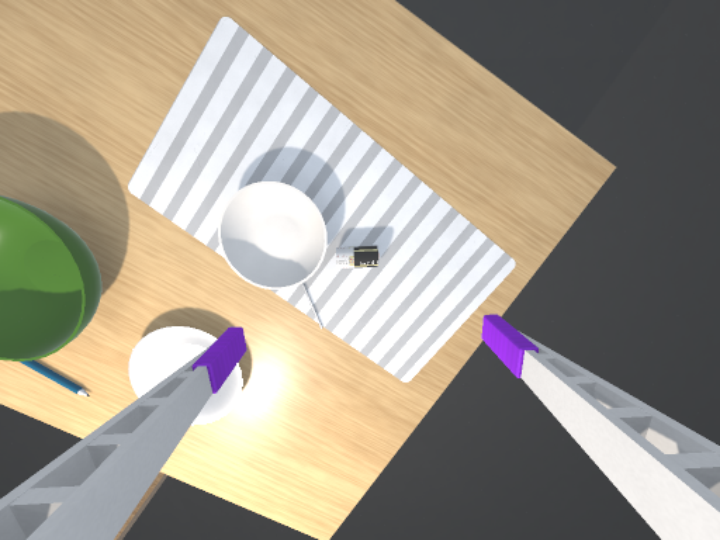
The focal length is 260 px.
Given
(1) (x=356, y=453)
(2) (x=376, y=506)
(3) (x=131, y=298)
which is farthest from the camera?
(2) (x=376, y=506)

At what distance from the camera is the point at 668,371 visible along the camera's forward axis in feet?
4.190

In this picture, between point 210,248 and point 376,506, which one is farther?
point 376,506

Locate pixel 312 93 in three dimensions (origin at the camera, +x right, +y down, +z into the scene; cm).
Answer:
(-5.2, -19.6, 29.3)

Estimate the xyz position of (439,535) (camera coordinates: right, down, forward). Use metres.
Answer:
(0.452, 1.508, 1.499)

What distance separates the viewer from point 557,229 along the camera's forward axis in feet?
1.086

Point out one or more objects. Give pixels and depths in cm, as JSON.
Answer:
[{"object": "pen", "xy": [55, 377], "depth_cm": 36.1}, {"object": "bowl", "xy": [272, 235], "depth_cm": 32.4}, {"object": "plate", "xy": [173, 355], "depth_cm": 35.9}, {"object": "battery", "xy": [357, 256], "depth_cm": 30.9}]

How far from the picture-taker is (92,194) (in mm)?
315

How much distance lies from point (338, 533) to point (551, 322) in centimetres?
162.5

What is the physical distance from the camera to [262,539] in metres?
1.491

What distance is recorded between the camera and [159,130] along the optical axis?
0.982 ft

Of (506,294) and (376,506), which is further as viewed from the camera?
(376,506)

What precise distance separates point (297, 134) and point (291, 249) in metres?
0.133

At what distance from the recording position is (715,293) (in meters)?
1.188

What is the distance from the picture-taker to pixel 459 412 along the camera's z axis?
131.6 centimetres

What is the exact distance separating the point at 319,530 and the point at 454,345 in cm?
39.3

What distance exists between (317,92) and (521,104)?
0.756ft

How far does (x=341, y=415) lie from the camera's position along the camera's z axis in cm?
38.9
